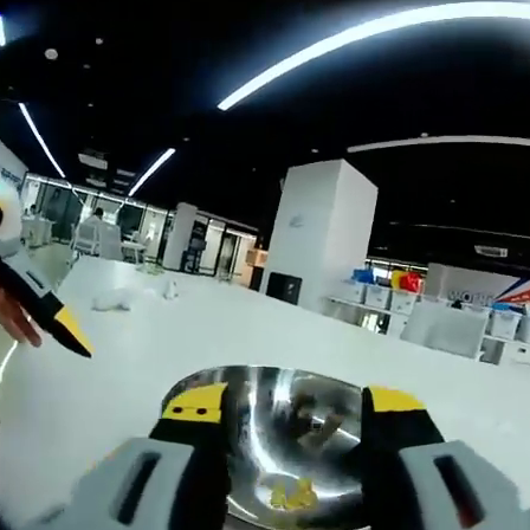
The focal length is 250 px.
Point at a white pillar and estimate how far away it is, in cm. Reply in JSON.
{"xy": [325, 211], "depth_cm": 301.7}
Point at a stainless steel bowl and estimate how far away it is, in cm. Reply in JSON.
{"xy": [293, 420], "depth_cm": 20.0}
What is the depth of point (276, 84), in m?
2.072
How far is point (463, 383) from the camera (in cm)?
49.3
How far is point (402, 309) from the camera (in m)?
2.249
